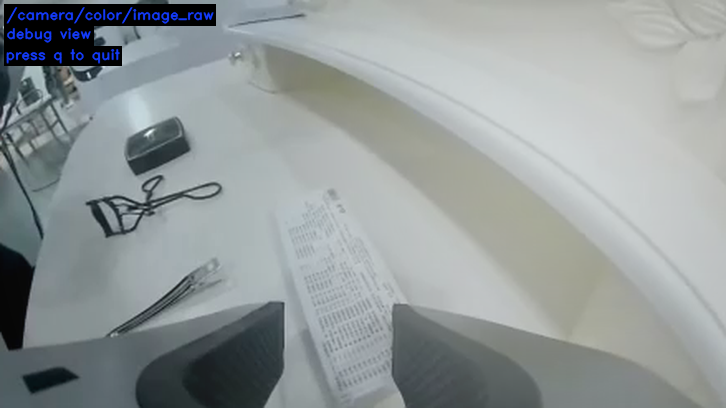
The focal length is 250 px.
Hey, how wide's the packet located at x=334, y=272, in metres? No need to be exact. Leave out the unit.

0.05

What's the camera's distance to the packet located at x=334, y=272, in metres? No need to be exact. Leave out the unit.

0.13

